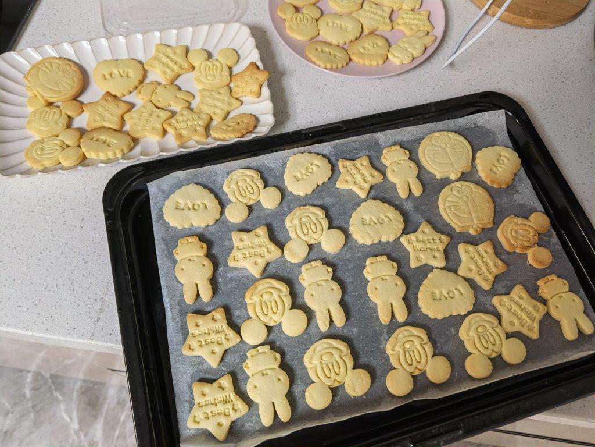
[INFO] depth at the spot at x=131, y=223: 0.551 meters
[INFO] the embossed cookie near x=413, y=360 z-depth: 0.508 meters
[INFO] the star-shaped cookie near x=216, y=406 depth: 0.486 meters
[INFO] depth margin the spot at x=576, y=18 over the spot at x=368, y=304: 0.152 meters
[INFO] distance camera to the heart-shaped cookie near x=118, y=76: 0.610 meters
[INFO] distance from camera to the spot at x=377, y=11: 0.659 meters
